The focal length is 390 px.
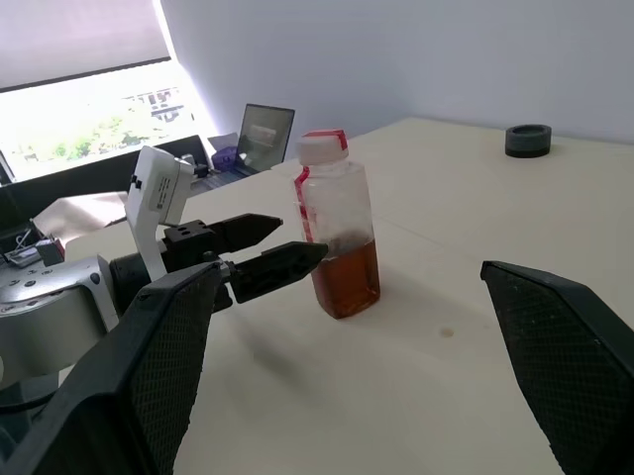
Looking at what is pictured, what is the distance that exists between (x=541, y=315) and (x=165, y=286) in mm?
75

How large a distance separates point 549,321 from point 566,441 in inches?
0.84

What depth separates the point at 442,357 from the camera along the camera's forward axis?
294 mm

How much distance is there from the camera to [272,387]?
301mm

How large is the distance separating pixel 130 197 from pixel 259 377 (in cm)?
17.0

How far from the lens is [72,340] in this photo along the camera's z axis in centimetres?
23.6

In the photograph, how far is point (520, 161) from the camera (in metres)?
0.593

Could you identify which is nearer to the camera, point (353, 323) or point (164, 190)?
point (164, 190)

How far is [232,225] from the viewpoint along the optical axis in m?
0.320

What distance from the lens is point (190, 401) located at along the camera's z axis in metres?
0.079

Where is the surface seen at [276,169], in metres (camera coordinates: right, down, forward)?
(-0.065, -0.137, 0.785)

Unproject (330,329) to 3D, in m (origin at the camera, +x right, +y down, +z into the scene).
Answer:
(0.019, 0.081, 0.345)

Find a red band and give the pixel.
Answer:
(344,141)

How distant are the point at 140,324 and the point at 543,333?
7.7 cm

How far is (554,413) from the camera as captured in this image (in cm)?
7.2

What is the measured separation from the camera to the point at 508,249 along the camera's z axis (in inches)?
15.66

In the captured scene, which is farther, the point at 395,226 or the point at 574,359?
the point at 395,226

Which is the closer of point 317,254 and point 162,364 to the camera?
point 162,364
